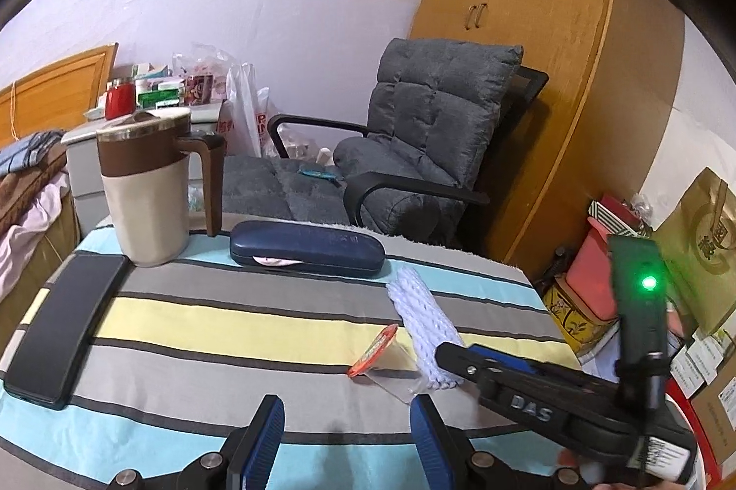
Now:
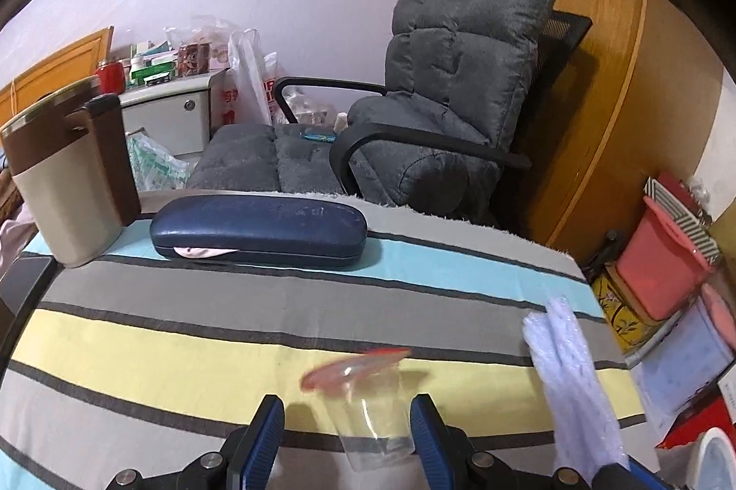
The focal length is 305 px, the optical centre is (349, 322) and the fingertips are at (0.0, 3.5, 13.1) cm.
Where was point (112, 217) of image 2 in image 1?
[186, 230]
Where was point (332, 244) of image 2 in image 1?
[366, 261]
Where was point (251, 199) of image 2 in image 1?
[305, 228]
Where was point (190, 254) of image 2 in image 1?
[267, 262]
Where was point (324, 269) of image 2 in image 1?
[358, 277]
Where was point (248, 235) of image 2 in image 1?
[311, 252]
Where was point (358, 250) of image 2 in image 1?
[379, 265]
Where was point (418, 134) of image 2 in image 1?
[407, 181]
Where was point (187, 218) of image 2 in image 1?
[261, 236]
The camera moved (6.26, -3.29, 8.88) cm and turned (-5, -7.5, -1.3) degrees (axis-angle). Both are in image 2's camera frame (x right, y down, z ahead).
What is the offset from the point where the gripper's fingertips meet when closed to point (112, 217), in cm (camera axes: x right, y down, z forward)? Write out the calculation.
Match in image 1: (186, 230)
Lens distortion: too large to triangulate
Estimated depth ≈ 17.2 cm
Right of the camera ≈ -18.4 cm
Down from the camera ≈ -8.1 cm
Offset = (right, down, depth) - fingertips = (-18.4, -8.1, 17.2) - (0.0, 3.5, 13.1) = (-18.4, -11.6, 4.1) cm
Would closing now pinch that exact spot? no
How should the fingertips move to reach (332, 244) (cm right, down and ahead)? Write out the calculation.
Match in image 1: (366, 261)
Lens distortion: small
With the camera's turn undone = (366, 261) rotated by (5, 7.5, 1.3) degrees = (409, 232)
Parallax in x = 409 - 332 = 77 px
Pixels from centre = 409 - 349 = 60 px
Depth = (focal length * move right - pixels from centre * move ahead) / parallax = (305 * 6.26 - 60 * 8.88) / 77 = (1909.3 - 532.8) / 77 = 1376.5 / 77 = 17.9 cm
Right of the camera ≈ -1.1 cm
Down from the camera ≈ -4.7 cm
Offset = (right, down, depth) - fingertips = (-1.1, -4.7, 17.9) - (0.0, 3.5, 13.1) = (-1.1, -8.2, 4.8) cm
Would closing now pinch that exact spot? no
